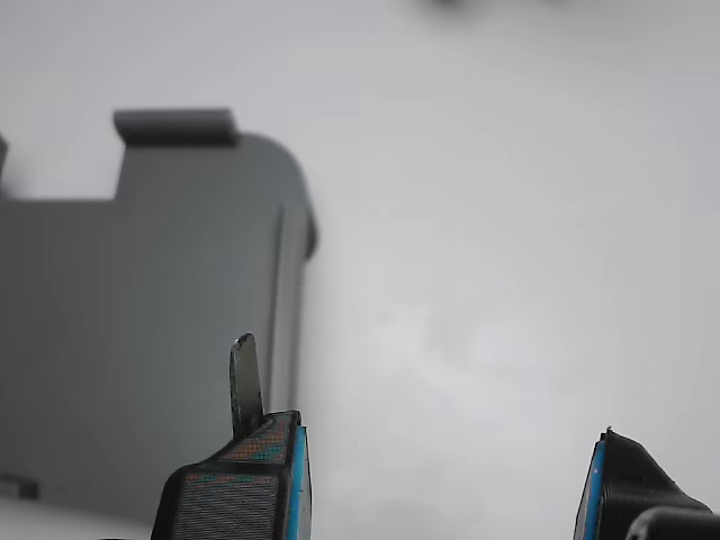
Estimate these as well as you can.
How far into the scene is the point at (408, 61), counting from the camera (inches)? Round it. 15 inches.
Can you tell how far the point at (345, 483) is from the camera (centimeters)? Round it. 33 centimeters.
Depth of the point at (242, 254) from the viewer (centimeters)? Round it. 30 centimeters.
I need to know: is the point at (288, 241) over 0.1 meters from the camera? Yes.
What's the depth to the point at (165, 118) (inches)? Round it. 12 inches.
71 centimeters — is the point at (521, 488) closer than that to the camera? Yes.
